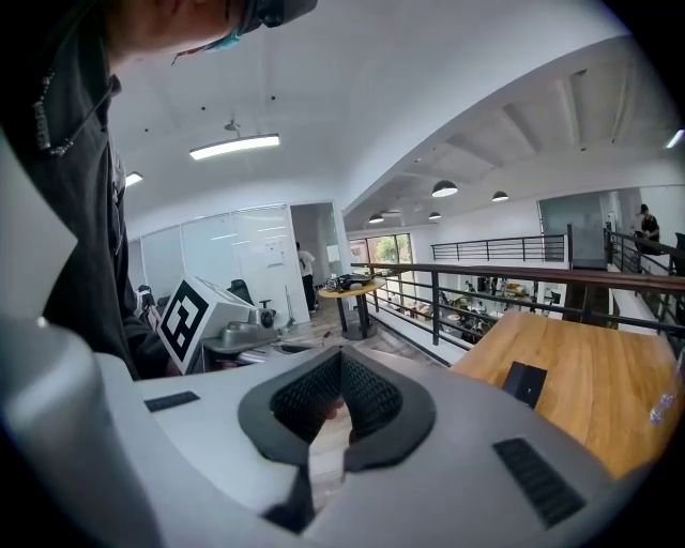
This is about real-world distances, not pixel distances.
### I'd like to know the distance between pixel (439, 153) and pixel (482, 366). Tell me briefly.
Approximately 4.98 m.

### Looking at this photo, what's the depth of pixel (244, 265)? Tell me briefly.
I'd estimate 2.70 m.

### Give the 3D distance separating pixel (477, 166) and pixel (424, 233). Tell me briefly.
The distance is about 3.87 m.

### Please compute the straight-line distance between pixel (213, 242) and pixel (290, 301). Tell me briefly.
It comes to 1.84 m.

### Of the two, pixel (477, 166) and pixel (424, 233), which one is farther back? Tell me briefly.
Pixel (424, 233) is further.

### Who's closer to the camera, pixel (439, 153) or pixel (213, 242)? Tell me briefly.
That's pixel (213, 242).

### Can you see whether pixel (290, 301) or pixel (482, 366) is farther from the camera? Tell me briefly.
Pixel (290, 301) is more distant.

